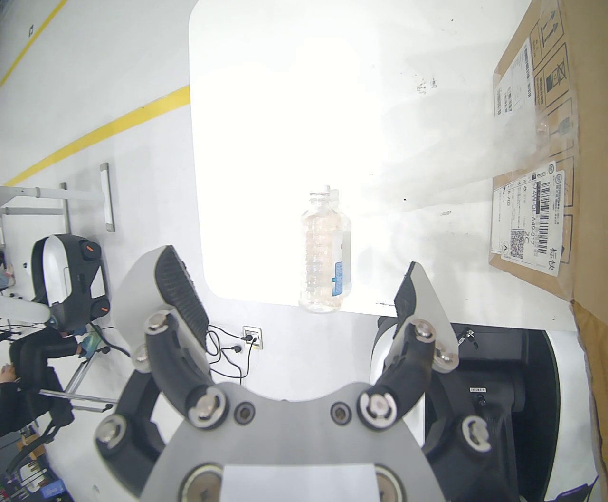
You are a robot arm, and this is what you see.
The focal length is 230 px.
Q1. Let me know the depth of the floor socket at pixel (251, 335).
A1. 1162 mm.

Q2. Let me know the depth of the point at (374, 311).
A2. 345 mm.

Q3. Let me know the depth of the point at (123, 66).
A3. 1314 mm.

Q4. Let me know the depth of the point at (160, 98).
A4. 1220 mm.

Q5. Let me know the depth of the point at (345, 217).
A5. 330 mm.

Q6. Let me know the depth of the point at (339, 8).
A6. 323 mm.

